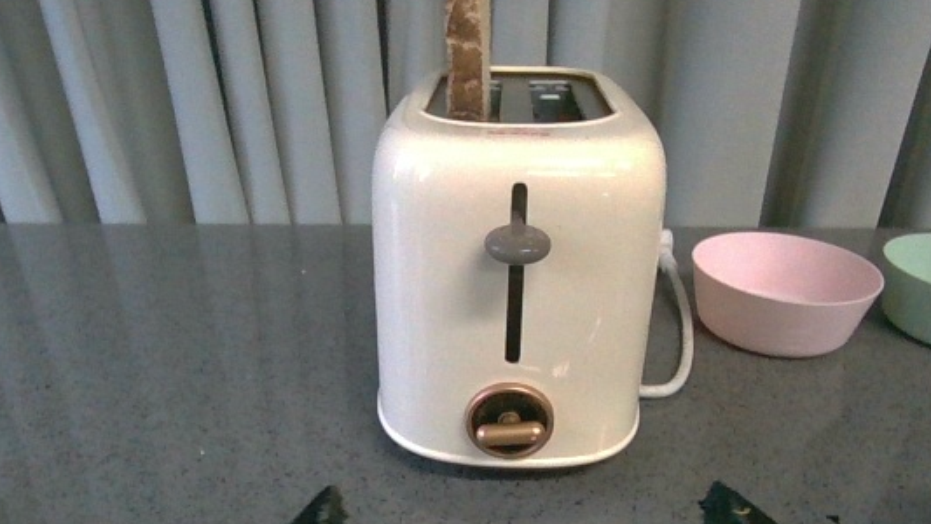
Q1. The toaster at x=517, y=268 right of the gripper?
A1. yes

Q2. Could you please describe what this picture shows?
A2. The picture shows a cream-white toaster with a slice of bread protruding from its top, standing on a speckled grey surface before a pale curtain, with a pink bowl and a partly visible green bowl to its right and dark gripper tips at the lower edge.

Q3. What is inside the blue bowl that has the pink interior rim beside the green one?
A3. The bowl beside the green one is pink rather than blue, and no contents are visible in it.

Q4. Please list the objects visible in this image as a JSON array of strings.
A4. ["toaster", "slice of bread", "power cord", "pink bowl", "green bowl", "curtain", "speckled grey countertop", "gripper tips"]

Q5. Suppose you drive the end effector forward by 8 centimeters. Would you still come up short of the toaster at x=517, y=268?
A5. yes

